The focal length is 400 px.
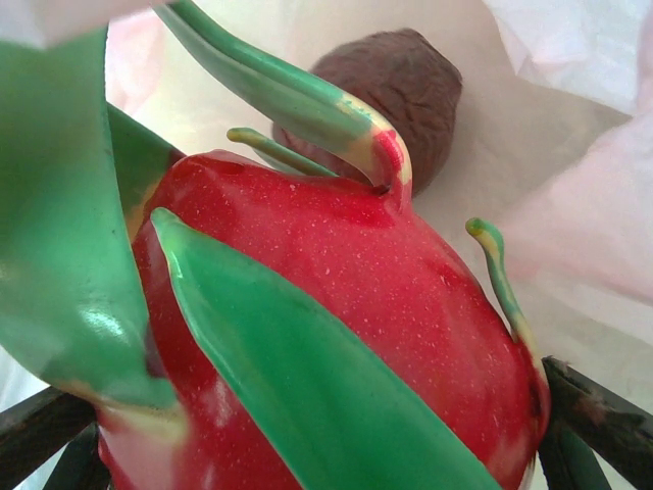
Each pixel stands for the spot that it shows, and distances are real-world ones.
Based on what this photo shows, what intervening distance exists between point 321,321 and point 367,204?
1.20 inches

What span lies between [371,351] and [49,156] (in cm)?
5.8

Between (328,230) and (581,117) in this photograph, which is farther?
(581,117)

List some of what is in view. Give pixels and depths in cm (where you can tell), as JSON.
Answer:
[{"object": "dark brown fruit", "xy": [394, 76]}, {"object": "red dragon fruit", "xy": [408, 296], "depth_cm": 7.2}]

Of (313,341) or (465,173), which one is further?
(465,173)

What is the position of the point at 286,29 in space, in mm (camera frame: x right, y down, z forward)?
(-26, -148, 277)

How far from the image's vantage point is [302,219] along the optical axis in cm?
7.6

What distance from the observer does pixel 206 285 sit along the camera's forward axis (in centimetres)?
6.2

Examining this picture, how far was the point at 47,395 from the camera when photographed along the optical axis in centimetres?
6.8

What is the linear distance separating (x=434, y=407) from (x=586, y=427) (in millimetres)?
28

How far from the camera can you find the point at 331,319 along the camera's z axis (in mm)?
63

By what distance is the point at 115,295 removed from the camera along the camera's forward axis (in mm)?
64

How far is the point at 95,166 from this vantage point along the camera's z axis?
64 mm

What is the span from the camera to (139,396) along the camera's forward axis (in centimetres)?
6.4

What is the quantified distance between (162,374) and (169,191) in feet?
0.123

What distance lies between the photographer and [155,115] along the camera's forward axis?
1.146 ft

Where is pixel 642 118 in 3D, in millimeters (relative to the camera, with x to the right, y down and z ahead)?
(125, -49, 157)

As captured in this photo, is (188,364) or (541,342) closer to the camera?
(188,364)
